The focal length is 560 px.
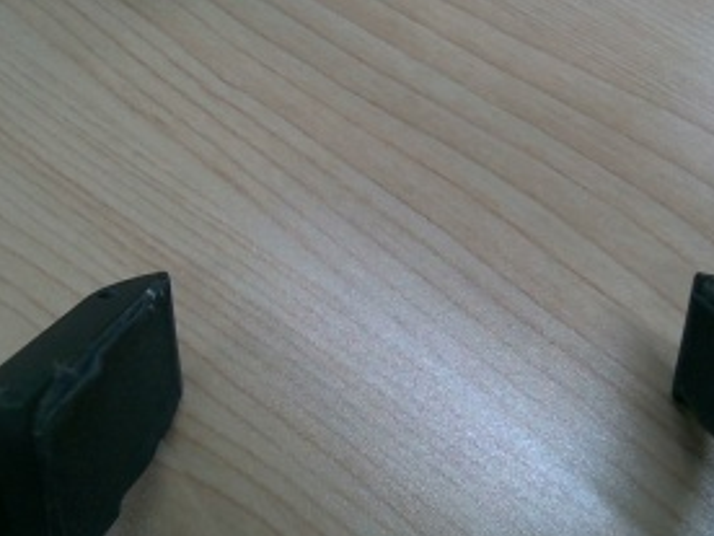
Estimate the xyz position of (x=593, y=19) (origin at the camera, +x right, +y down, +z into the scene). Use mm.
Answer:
(61, -64, 141)

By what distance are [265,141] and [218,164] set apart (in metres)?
0.01

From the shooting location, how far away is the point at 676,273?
10.8 centimetres

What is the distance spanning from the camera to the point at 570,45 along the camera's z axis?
13.8 cm

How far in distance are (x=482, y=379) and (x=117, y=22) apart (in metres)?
0.13

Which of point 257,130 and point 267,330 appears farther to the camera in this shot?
point 257,130

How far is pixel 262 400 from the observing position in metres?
0.10

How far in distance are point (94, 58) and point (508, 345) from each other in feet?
0.40

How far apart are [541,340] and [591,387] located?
0.038ft

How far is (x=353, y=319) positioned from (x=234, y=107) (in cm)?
6.0

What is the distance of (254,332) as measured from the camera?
0.348 ft

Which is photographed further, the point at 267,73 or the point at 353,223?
the point at 267,73

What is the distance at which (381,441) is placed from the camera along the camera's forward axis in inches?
3.78

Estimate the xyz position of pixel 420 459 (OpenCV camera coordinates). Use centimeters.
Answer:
(1.1, 3.2, 9.4)

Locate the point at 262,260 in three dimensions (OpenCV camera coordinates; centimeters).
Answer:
(-1.9, -0.2, 11.3)

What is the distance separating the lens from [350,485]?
0.09 meters

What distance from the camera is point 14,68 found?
14.0cm

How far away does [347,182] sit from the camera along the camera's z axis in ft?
0.40

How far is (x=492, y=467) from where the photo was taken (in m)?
0.09

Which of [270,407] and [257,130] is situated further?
[257,130]

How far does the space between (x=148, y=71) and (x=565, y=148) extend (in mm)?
100

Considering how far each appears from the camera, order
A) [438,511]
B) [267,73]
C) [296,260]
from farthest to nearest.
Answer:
[267,73], [296,260], [438,511]

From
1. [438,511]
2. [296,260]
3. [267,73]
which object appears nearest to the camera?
[438,511]
